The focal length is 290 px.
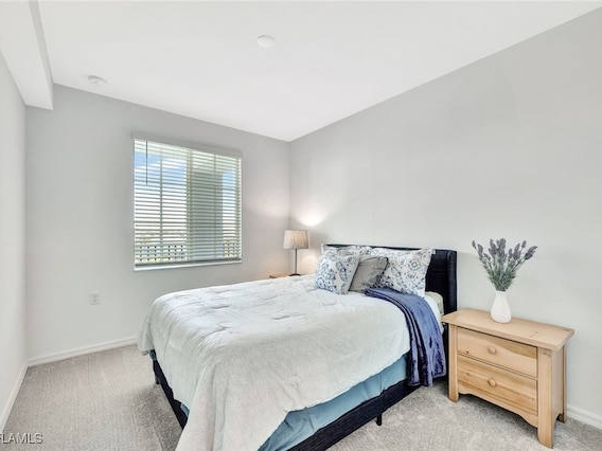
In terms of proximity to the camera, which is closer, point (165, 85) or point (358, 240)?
point (165, 85)

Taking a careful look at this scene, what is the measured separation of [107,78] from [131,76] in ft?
0.84

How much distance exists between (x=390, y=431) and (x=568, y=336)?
1.29 meters

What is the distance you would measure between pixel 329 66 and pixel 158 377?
2927 millimetres

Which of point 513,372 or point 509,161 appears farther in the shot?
point 509,161

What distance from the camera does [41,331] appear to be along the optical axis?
289cm

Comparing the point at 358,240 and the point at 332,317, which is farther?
the point at 358,240

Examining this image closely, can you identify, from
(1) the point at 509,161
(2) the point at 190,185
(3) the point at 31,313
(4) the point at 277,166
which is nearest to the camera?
(1) the point at 509,161

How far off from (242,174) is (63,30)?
92.5 inches

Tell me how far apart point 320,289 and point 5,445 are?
7.39 feet

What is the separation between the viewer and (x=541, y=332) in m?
1.86

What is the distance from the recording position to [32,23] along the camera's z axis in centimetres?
177

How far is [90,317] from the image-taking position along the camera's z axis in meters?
3.12

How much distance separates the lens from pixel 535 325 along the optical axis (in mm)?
2008

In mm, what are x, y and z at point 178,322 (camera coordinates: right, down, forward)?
(-778, 619, 1884)

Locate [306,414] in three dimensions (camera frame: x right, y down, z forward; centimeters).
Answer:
(3, 100, 155)

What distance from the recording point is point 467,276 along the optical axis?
2505 millimetres

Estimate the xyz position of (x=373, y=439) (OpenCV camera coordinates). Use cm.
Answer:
(45, 132, 179)

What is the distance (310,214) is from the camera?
14.1ft

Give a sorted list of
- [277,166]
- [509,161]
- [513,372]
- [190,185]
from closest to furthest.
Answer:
[513,372], [509,161], [190,185], [277,166]

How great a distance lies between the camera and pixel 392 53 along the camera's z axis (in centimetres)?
234

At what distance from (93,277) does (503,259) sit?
12.6 feet

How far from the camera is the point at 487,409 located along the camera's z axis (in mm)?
2053
